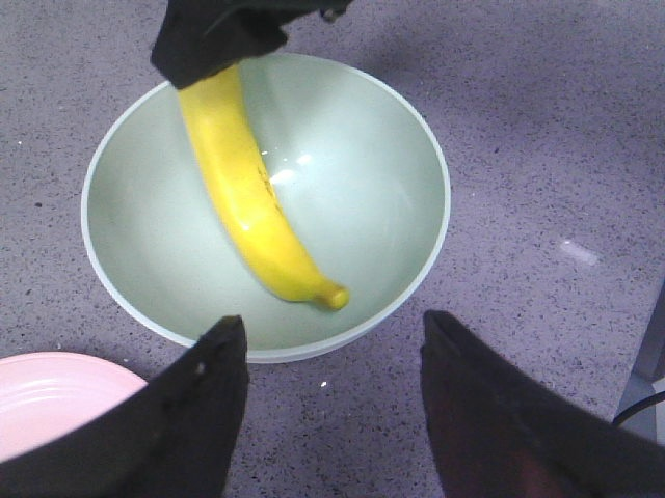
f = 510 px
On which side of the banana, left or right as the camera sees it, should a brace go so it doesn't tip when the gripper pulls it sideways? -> Right
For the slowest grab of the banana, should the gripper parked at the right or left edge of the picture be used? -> Right
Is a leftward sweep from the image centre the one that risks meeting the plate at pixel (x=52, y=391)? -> Yes
